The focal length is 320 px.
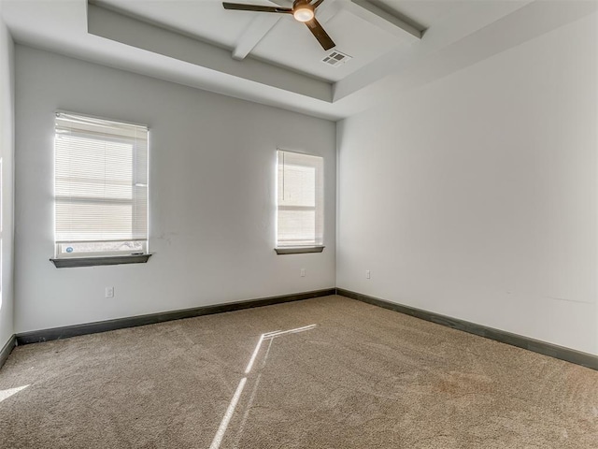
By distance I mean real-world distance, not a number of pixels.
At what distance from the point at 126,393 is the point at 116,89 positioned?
117 inches

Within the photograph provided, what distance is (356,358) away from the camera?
266 cm

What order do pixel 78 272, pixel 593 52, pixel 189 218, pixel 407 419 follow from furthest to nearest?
pixel 189 218, pixel 78 272, pixel 593 52, pixel 407 419

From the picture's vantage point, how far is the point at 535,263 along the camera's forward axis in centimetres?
286

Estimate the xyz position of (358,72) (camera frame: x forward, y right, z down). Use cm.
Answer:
(388, 73, -186)

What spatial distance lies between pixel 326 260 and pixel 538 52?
3489 mm

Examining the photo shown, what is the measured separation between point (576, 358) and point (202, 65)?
14.2ft

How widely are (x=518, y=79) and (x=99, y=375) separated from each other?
436cm

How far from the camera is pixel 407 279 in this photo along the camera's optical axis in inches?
158

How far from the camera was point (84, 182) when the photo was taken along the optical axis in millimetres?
3184

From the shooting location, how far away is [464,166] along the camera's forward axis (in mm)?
3410

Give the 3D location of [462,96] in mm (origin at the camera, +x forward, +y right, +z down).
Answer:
(3416, 1764, -1380)

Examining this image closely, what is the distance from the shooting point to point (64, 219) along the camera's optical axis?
3.08 meters

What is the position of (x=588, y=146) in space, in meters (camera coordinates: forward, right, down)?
(2.56, 2.34, -0.63)

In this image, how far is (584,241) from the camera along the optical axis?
8.45ft

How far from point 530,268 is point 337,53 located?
2912 mm

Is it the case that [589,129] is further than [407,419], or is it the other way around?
[589,129]

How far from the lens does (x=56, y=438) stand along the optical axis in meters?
1.66

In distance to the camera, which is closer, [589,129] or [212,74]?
[589,129]

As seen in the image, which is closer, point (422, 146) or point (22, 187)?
point (22, 187)

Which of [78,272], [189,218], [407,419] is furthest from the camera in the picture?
[189,218]

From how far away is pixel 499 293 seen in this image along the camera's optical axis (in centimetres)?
312

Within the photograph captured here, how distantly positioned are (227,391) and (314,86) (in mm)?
3610
